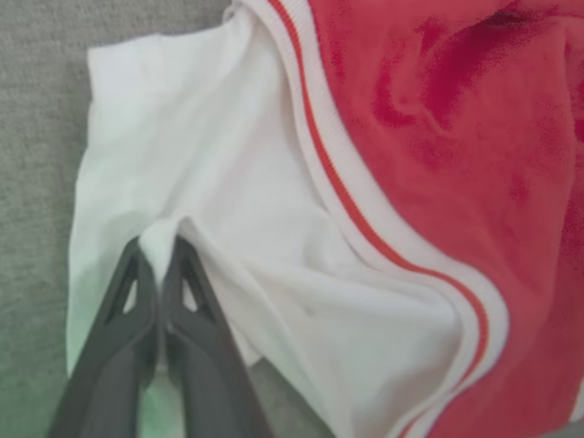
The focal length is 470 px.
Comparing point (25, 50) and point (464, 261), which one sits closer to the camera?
point (25, 50)

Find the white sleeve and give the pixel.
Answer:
(206, 158)

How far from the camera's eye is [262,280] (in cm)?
11.9

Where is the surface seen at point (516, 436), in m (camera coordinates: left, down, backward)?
(-0.069, 0.069, -0.174)

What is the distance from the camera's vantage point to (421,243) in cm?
14.5

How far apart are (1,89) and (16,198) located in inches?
1.06

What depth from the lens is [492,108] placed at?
17.5 centimetres

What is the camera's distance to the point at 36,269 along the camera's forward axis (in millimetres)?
101

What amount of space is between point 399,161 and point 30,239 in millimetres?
108

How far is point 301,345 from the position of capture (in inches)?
4.96

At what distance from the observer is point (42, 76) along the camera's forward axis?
0.10 metres

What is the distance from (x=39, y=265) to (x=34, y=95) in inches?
1.66

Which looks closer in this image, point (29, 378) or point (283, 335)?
point (29, 378)

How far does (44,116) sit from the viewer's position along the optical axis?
104mm

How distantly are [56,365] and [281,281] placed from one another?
0.188 feet

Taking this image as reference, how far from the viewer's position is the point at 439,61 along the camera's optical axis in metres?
0.17

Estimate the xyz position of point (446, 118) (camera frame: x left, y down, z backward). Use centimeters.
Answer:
(-4.9, -3.3, -16.8)

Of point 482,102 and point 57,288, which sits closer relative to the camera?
point 57,288
